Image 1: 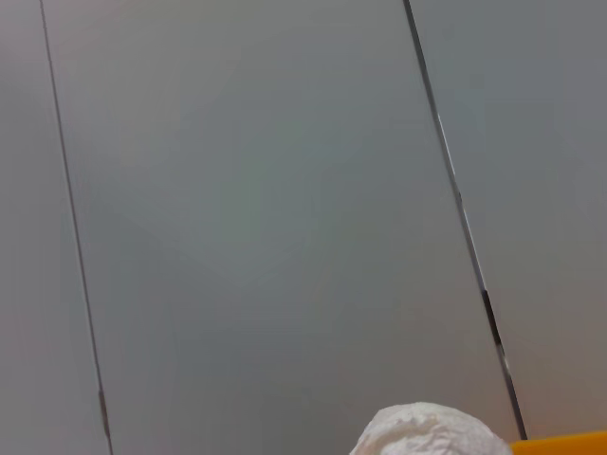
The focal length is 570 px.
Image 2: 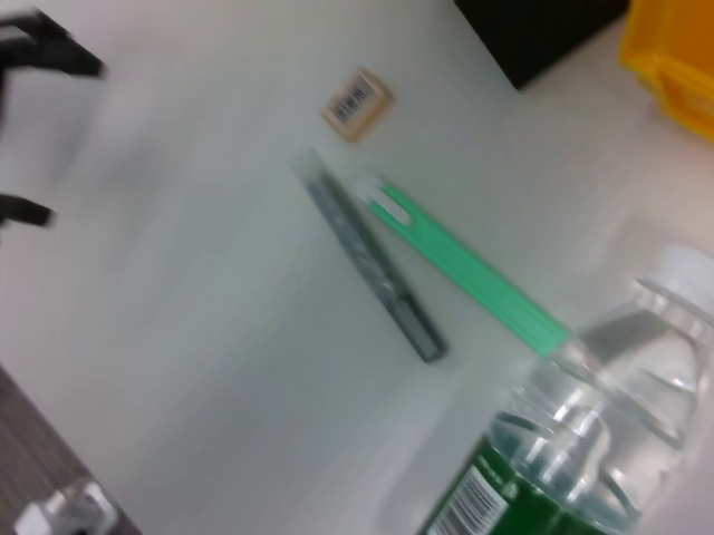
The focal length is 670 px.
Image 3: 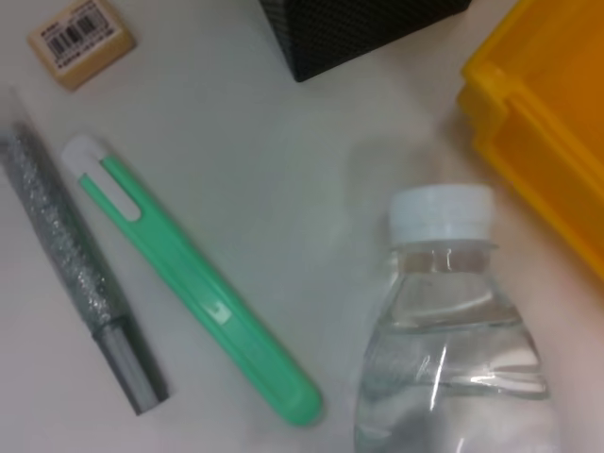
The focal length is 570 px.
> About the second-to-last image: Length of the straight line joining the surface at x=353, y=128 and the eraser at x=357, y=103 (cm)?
1.2
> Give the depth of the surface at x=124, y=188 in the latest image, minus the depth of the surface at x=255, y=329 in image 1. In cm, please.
-33.0
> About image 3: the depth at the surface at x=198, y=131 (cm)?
20.7
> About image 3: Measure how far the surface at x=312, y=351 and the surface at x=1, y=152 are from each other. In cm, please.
12.8
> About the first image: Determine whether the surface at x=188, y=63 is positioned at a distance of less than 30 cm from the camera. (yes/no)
no
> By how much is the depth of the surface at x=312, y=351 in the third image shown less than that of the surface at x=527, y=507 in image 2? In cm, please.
3.0
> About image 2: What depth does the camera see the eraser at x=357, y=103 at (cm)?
32.7
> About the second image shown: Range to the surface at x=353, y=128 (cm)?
32.8
